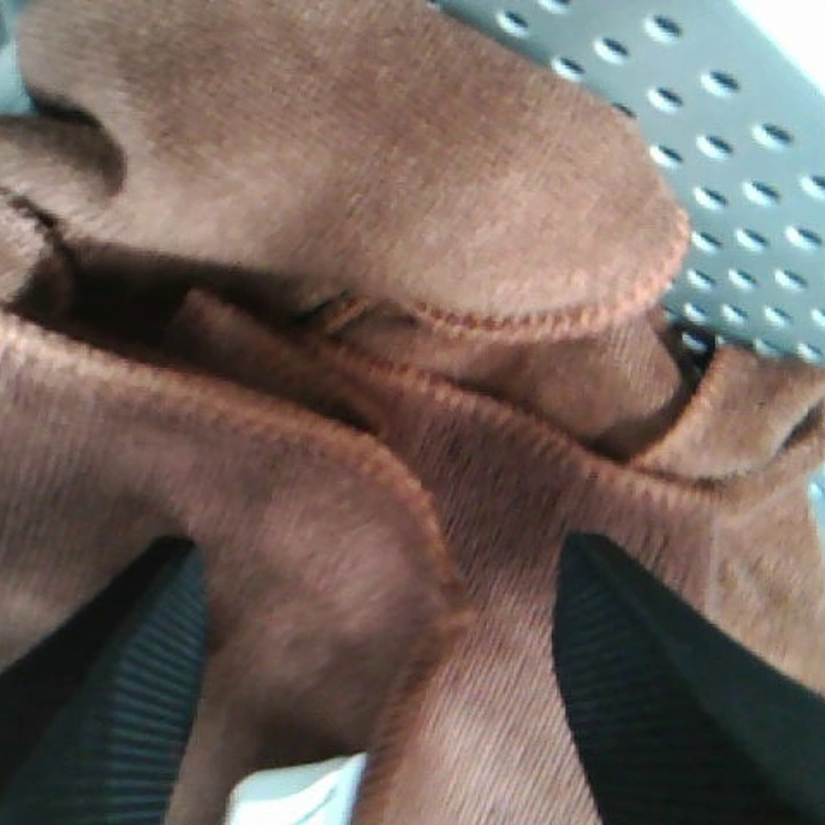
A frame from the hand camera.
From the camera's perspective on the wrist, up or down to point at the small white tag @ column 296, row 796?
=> Down.
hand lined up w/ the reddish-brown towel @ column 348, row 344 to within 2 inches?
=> Yep.
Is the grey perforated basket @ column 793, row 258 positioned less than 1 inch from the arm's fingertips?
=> Nope.
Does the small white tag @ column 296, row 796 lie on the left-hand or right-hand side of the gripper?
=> Left.
